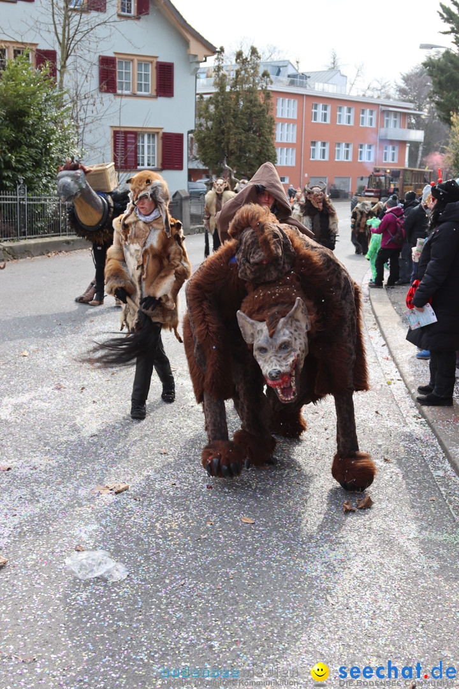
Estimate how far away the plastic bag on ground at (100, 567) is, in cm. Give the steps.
Endpoints: (65, 563), (125, 567)
Real span: about 30.7 cm
Apparent span = sqrt((125 - 65)^2 + (567 - 563)^2) = 60 px
Focal length: about 670 px
Depth = focal length * real span / apparent span = 670 * 30.7 / 60 = 342.8 cm
